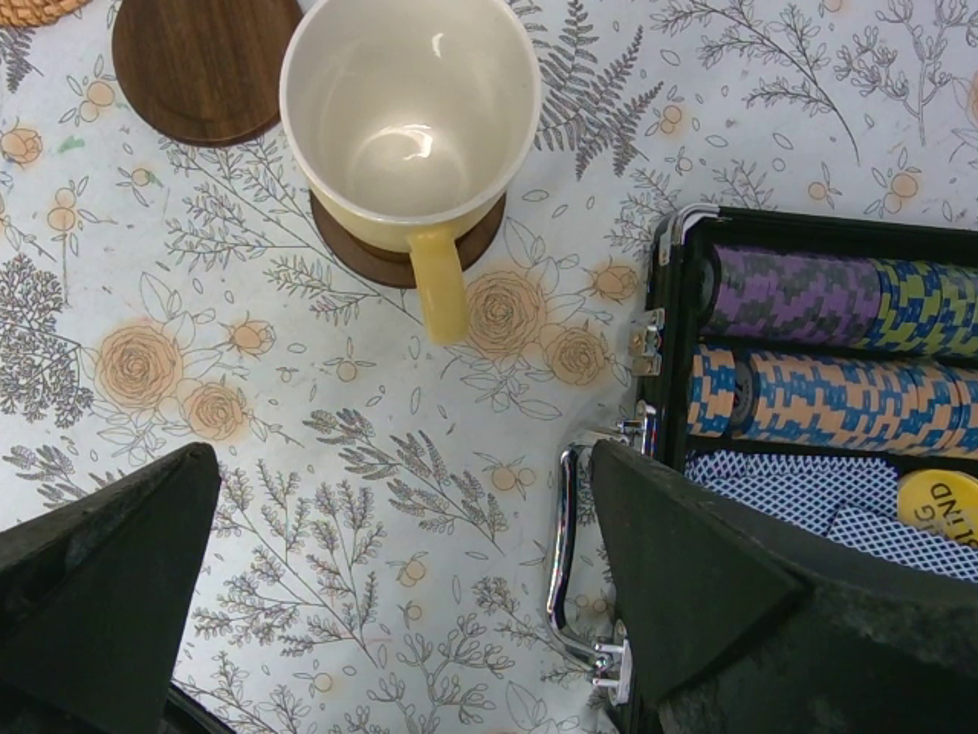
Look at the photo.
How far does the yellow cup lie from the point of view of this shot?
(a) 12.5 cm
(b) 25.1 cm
(b) 25.1 cm
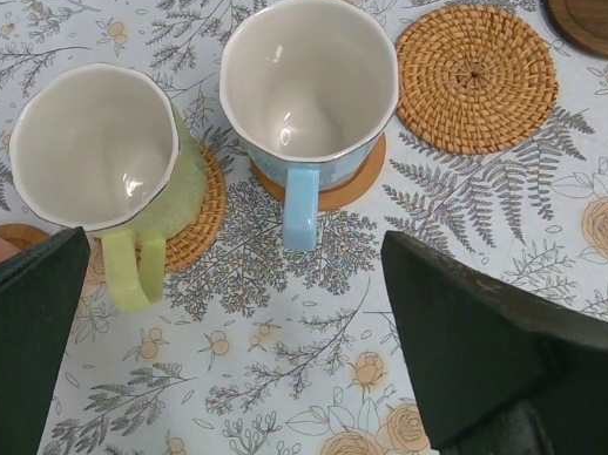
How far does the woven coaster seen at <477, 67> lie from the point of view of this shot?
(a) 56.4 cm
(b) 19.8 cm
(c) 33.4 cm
(c) 33.4 cm
